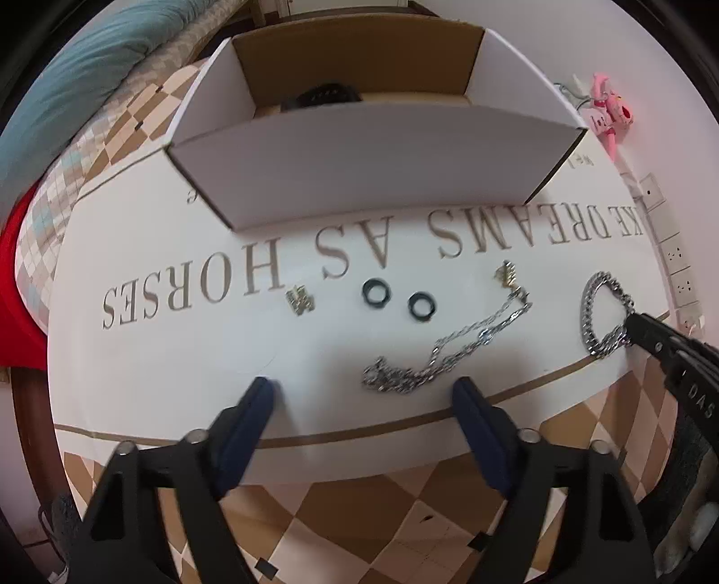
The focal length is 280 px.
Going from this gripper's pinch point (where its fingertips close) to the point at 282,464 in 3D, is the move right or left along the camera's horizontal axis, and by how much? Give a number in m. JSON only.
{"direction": "left", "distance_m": 0.037}

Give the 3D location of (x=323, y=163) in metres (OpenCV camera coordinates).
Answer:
(-0.015, -0.058, 0.101)

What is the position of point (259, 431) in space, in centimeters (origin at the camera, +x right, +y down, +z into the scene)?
(-3.9, 4.9, 9.4)

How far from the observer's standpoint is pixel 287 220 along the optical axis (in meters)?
0.140

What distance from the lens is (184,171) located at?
0.086m

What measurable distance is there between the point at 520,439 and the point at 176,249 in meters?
0.193

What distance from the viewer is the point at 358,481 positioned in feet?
0.363

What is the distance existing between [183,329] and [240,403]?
0.069 m

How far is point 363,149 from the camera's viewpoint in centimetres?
9.6

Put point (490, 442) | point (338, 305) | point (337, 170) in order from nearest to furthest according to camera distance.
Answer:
point (490, 442) → point (337, 170) → point (338, 305)

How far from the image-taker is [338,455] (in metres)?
0.114

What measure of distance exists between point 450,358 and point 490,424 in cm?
4.7

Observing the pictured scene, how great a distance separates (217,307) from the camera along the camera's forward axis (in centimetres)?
13.1

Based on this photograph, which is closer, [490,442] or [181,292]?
[490,442]

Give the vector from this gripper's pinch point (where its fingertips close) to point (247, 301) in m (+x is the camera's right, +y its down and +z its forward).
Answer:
(-0.057, -0.037, 0.001)

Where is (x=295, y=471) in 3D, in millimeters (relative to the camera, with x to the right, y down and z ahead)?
(-31, 79, 112)

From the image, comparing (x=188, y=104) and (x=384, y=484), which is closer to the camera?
(x=188, y=104)

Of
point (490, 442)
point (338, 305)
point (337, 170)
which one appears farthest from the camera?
point (338, 305)

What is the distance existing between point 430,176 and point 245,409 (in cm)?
12.5

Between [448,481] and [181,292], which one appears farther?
[181,292]

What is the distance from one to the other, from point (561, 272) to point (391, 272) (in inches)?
4.14

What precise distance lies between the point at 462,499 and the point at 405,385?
2.74 inches

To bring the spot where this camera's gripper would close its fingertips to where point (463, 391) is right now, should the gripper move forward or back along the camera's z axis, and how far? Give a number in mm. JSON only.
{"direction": "back", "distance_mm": 27}

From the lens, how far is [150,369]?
0.122 meters

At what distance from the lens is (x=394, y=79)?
155mm

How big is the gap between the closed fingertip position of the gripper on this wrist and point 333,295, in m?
0.042

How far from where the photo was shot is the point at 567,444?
0.110 m
